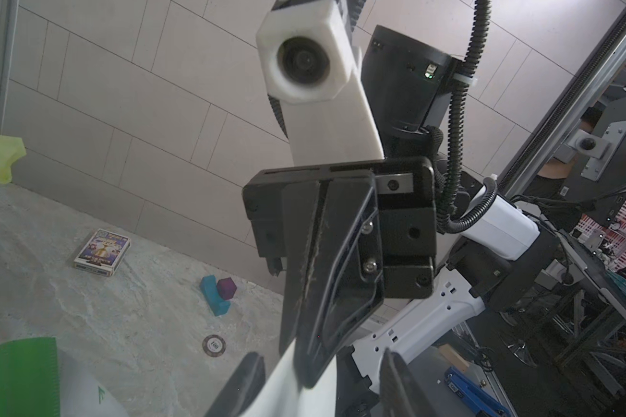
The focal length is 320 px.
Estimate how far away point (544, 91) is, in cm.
64.1
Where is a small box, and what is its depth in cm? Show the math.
Pixel: (98, 259)
Edge pixels: (90, 271), (112, 233)
Span in the image = √((112 − 90)² + (271 − 233)²) = 44 px
Real span ≈ 8.2 cm
Distance from the camera = focal length × real span / span in the image = 320 × 8.2 / 44 = 59.6 cm
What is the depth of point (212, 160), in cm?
67.9
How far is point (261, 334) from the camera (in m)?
0.618
